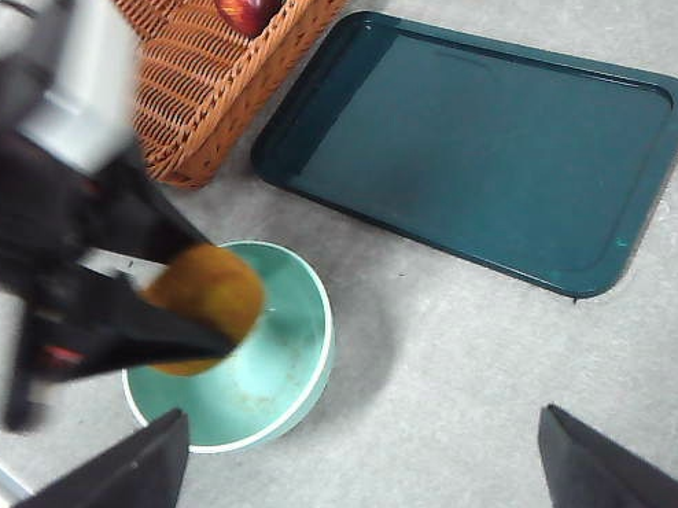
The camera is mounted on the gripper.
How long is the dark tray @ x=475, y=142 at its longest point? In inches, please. 10.6 inches
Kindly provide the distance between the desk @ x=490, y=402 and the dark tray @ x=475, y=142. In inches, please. 7.0 inches
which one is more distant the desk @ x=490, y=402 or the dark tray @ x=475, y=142 the dark tray
